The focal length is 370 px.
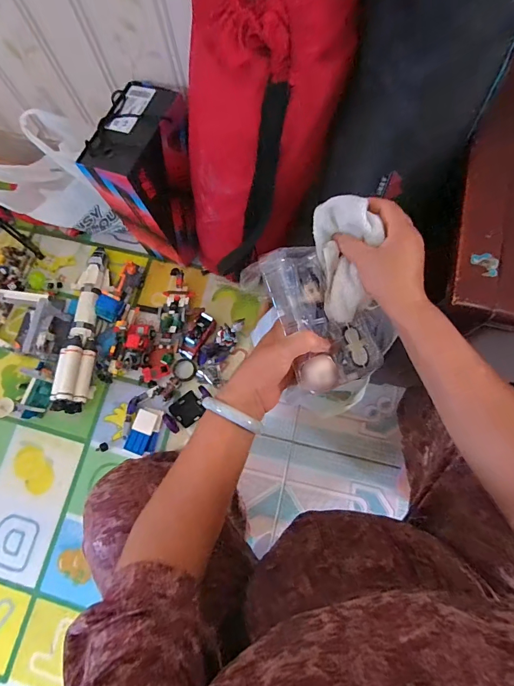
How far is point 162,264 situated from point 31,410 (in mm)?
466

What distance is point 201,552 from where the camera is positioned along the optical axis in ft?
1.16

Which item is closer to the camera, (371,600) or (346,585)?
(371,600)

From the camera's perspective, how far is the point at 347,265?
16.78 inches

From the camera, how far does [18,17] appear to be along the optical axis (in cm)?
67.3

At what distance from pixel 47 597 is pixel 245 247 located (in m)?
0.85

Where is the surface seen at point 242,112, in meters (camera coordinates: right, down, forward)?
(-0.018, -0.294, 0.474)

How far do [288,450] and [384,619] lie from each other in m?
0.59

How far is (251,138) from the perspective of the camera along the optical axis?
507 mm

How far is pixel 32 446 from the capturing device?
0.87 meters

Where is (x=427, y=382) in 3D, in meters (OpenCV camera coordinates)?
(0.184, 0.042, 0.400)

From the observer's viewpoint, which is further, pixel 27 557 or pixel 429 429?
pixel 27 557

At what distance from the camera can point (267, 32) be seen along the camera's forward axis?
0.39 meters

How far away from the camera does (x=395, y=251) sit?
403 mm

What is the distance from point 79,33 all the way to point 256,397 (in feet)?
2.45

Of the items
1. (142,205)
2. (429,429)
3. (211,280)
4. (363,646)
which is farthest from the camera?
(211,280)

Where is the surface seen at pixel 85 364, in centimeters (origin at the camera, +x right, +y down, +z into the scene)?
(-40.0, 5.1, 86.3)

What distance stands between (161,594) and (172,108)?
29.69 inches

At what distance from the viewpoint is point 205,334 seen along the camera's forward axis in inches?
35.41

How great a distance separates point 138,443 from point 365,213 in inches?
27.38

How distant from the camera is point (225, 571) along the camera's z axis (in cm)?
44.3

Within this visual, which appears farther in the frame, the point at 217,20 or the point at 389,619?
the point at 217,20

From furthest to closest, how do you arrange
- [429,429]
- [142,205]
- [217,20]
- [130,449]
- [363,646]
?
[130,449] → [142,205] → [429,429] → [217,20] → [363,646]
